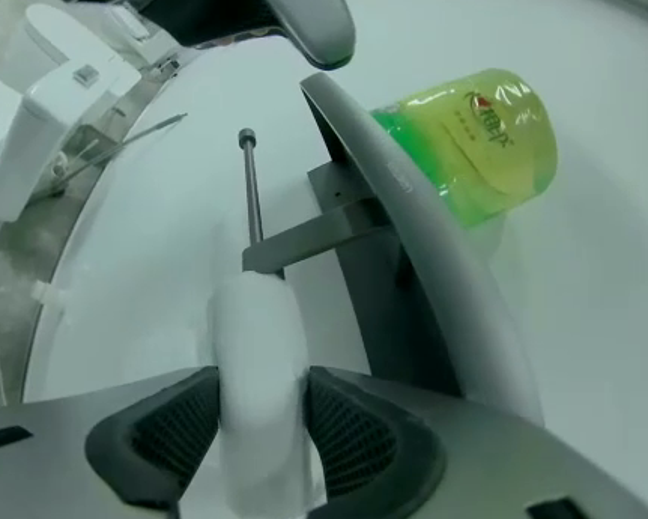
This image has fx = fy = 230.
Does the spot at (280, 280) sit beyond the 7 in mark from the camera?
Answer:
No
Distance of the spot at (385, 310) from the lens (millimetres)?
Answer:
Roughly 157 mm
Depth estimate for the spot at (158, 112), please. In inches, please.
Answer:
Roughly 35.7 in
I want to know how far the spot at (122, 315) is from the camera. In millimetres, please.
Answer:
Roughly 241 mm
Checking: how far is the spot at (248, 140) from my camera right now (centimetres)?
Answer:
Roughly 17.5 cm
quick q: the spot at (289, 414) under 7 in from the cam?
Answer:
Yes
